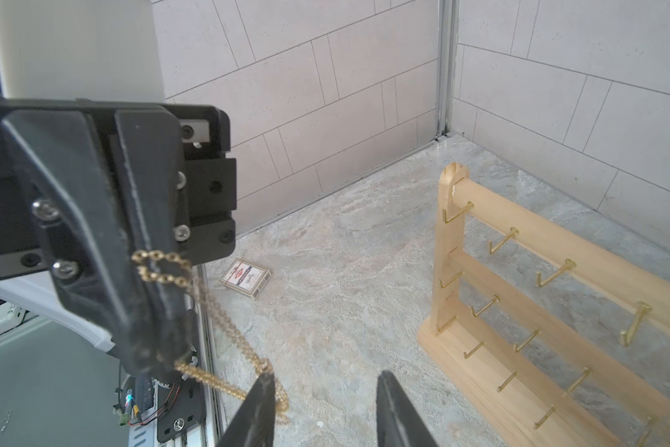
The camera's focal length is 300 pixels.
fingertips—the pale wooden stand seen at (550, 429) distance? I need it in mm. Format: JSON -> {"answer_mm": 354}
